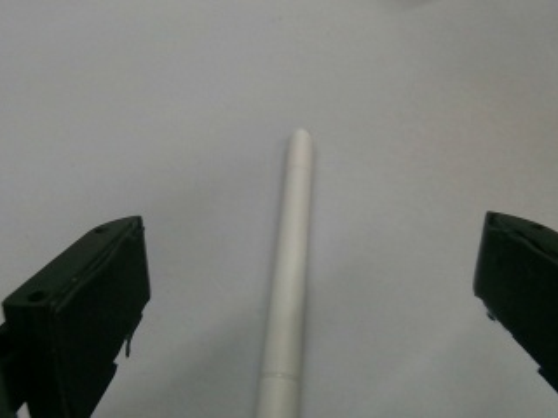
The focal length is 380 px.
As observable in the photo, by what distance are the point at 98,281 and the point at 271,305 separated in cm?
8.8

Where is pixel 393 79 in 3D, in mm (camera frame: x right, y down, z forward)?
(76, -87, 254)

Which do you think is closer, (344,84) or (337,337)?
(337,337)

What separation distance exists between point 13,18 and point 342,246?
289 mm

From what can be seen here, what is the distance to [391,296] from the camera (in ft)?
0.510

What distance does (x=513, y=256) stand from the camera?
0.080 meters

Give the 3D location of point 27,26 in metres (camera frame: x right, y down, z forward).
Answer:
(-0.180, -0.130, 0.265)

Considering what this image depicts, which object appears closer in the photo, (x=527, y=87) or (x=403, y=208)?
(x=403, y=208)

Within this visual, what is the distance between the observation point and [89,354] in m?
0.069

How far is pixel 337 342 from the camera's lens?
142mm

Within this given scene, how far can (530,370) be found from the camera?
0.463 feet

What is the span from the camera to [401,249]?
17.0cm

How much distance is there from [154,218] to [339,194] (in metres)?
0.089

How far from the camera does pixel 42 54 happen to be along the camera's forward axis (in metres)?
0.245

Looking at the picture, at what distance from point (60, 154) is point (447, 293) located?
196 mm

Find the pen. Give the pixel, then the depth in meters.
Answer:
(292, 262), 0.161 meters

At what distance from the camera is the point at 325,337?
0.143 meters

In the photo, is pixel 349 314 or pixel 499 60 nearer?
pixel 349 314
